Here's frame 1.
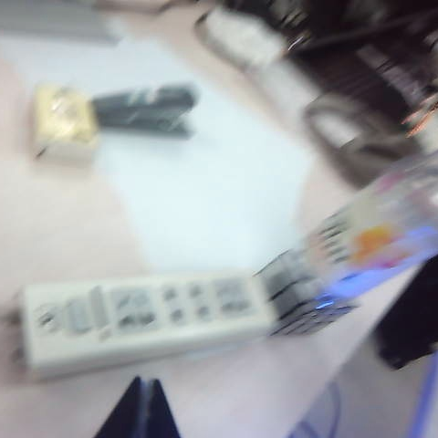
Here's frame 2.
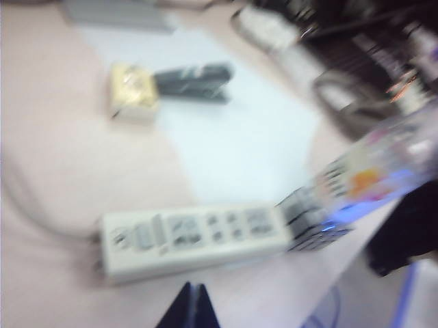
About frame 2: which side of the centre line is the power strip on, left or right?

left

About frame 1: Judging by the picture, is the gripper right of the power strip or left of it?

right

